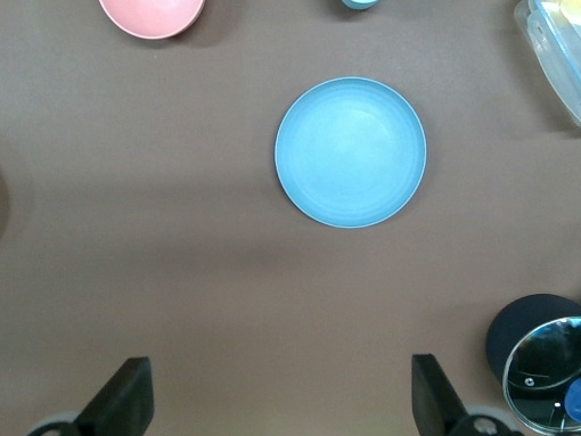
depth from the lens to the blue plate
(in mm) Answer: 601 millimetres
